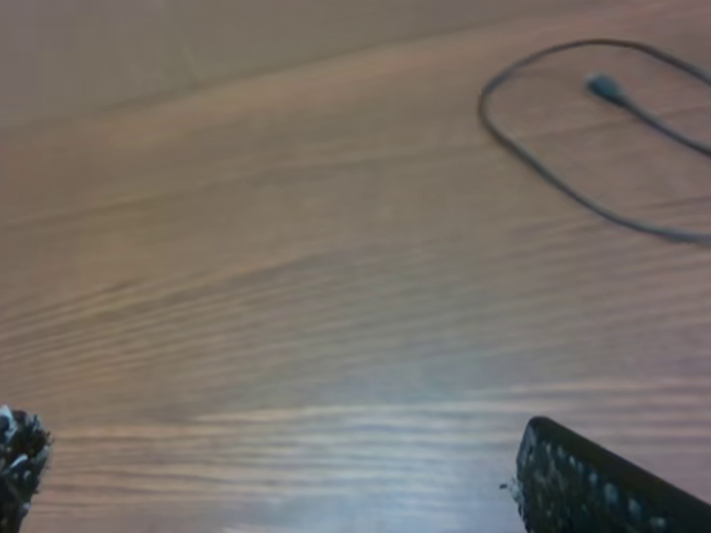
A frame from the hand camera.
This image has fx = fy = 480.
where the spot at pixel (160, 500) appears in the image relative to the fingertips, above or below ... below
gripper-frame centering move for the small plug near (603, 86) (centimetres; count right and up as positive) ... (25.8, 4.2)
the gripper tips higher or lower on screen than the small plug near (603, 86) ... lower
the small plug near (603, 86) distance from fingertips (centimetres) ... 43.6
